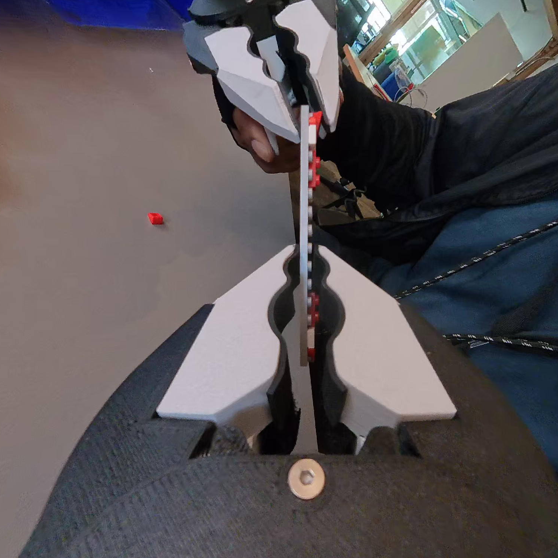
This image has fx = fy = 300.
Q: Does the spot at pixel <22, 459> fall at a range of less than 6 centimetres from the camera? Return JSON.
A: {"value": false}
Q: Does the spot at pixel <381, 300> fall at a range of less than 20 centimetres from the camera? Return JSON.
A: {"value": true}
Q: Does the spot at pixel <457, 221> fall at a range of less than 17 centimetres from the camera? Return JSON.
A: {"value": false}
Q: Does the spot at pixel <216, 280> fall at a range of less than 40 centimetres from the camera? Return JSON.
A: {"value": true}
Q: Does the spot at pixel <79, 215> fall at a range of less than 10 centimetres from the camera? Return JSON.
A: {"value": false}
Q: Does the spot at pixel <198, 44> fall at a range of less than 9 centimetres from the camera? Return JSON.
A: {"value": false}
